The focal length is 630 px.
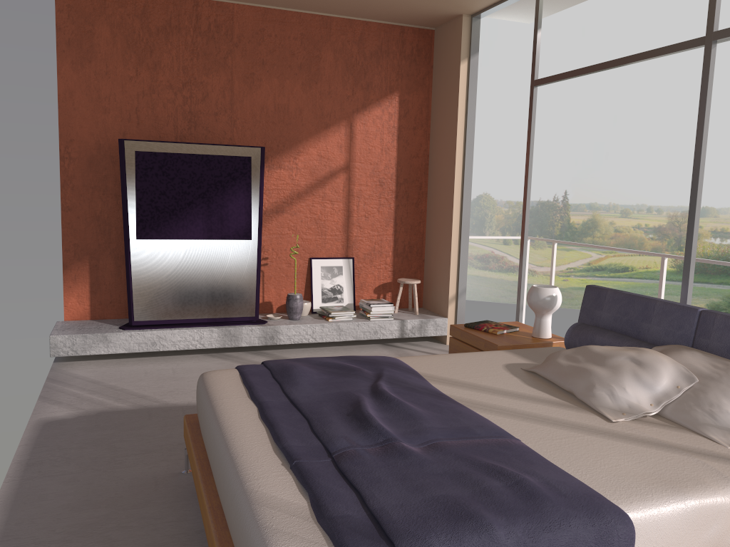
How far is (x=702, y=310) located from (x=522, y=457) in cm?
153

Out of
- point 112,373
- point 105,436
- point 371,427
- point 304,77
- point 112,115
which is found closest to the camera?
point 371,427

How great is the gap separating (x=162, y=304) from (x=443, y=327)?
2659mm

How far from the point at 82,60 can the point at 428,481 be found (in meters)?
4.94

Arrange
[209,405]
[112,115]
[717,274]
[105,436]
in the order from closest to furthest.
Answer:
[209,405] < [105,436] < [112,115] < [717,274]

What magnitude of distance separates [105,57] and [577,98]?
18.9m

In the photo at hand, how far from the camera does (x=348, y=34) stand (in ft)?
20.1

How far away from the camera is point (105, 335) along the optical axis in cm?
516

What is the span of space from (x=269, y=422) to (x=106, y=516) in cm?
102

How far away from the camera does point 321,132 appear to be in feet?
20.2

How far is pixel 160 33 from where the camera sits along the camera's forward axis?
5.54 metres

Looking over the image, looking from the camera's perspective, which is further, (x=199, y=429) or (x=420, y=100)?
(x=420, y=100)

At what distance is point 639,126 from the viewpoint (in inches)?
819

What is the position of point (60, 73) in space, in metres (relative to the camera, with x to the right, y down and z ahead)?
(-2.56, -1.69, 5.31)

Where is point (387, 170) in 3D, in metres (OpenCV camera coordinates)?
(0.23, -1.05, 6.45)

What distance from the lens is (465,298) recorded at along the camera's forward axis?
20.6 ft

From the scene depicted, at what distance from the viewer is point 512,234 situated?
22538 millimetres

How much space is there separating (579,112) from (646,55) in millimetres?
18661

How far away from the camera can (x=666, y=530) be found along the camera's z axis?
1.93m

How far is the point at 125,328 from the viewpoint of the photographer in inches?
208

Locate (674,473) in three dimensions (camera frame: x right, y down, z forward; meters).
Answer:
(1.04, 0.68, 2.13)

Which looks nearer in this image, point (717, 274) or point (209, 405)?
point (209, 405)

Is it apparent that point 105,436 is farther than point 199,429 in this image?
Yes
